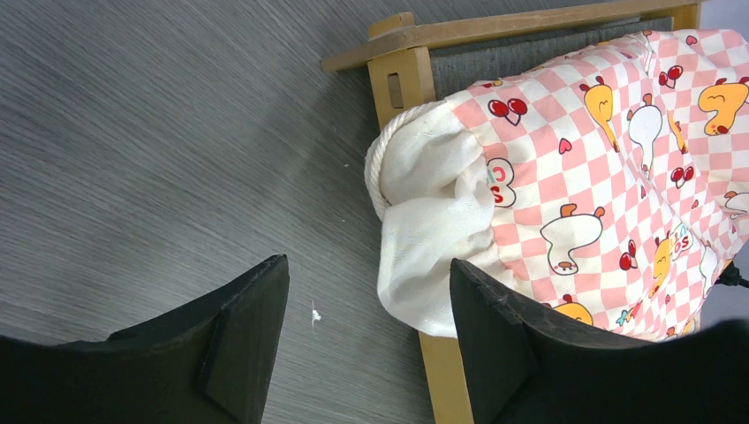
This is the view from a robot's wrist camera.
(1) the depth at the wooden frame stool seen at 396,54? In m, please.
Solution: The wooden frame stool seen at 396,54 has a depth from the camera of 0.223 m.
